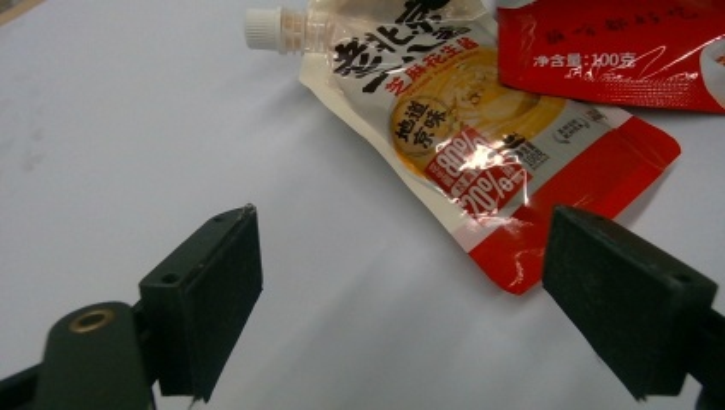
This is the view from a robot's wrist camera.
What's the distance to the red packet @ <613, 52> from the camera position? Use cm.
15.0 cm
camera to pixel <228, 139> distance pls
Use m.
0.187 m
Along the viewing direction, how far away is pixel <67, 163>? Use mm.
200 mm
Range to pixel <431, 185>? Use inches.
5.6 in
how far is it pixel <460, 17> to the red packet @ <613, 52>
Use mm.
66 mm
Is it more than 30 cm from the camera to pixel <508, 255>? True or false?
False
